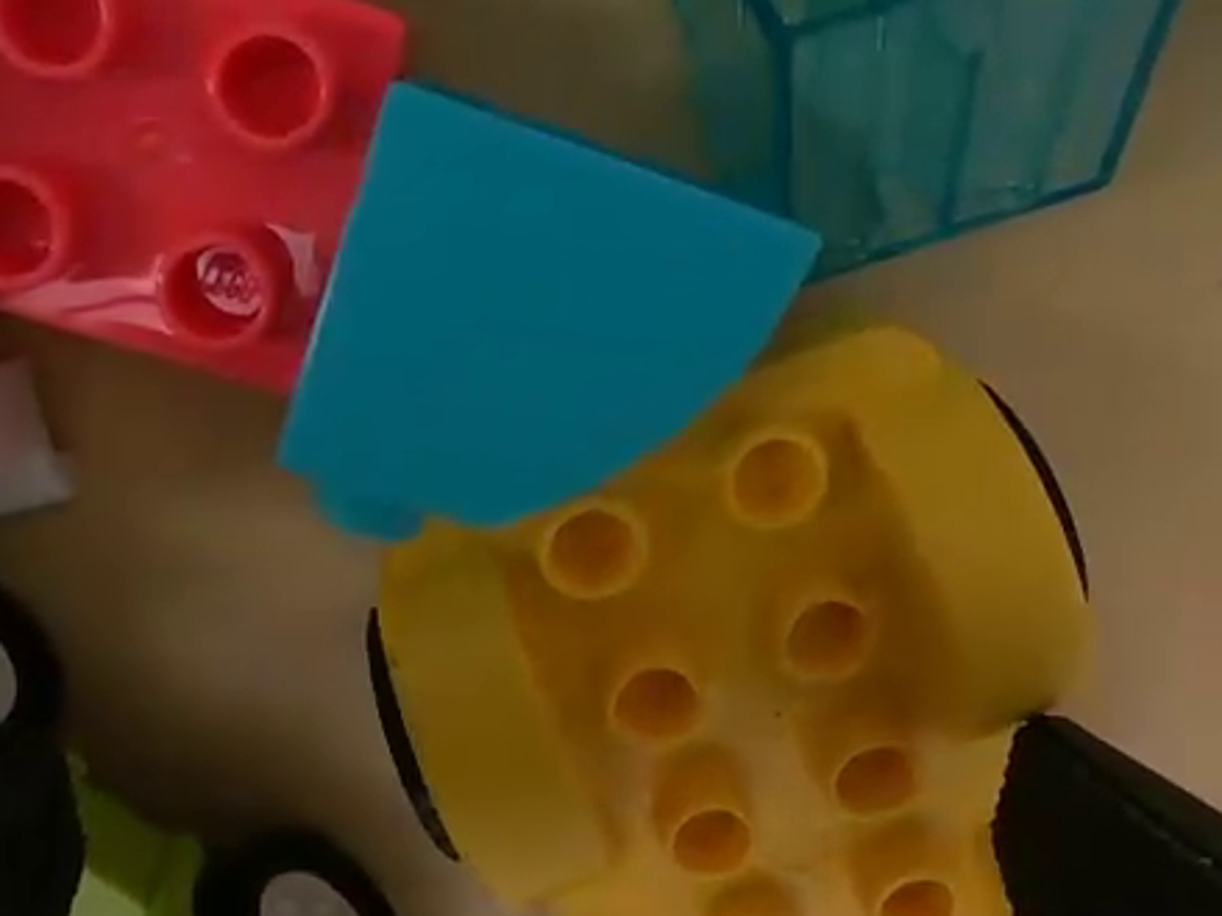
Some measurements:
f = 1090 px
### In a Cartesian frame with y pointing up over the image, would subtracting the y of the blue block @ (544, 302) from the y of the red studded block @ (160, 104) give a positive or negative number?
Positive.

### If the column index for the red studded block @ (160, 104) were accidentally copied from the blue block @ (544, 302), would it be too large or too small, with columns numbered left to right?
Too large.

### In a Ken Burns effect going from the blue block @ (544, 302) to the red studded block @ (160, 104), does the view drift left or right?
Left.

